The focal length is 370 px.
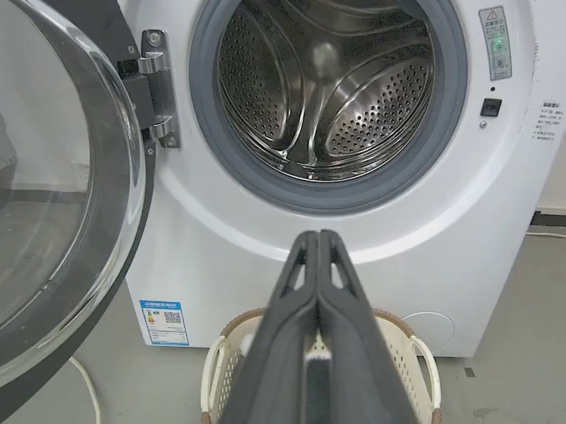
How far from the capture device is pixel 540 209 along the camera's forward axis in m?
1.04

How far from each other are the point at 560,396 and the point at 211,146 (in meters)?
0.73

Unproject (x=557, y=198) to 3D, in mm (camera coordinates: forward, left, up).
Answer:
(1022, -842, 43)

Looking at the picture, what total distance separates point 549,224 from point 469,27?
0.95 m

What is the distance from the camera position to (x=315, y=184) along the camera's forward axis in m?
0.54

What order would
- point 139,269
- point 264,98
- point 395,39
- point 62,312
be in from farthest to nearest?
point 264,98, point 395,39, point 139,269, point 62,312

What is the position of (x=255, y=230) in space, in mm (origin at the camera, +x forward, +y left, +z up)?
(556, 41, -30)

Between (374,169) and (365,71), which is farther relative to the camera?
(365,71)

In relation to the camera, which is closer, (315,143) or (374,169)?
(374,169)

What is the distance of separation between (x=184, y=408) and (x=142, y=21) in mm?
571

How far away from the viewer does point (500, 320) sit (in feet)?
2.46

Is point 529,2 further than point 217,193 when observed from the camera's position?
No

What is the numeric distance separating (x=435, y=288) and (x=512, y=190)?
192 mm

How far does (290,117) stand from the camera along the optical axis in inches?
32.92

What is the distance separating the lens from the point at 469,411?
1.890ft

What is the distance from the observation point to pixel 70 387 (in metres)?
0.65

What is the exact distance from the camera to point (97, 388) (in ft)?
2.13

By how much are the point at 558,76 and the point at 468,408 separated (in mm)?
537

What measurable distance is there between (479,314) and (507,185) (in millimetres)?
243

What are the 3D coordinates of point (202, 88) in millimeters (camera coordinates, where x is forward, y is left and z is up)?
(465, 98, 151)

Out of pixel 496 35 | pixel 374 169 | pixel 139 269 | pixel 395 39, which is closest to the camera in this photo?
pixel 496 35

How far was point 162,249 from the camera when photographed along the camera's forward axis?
57.0 centimetres

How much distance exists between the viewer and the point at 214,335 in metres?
0.66
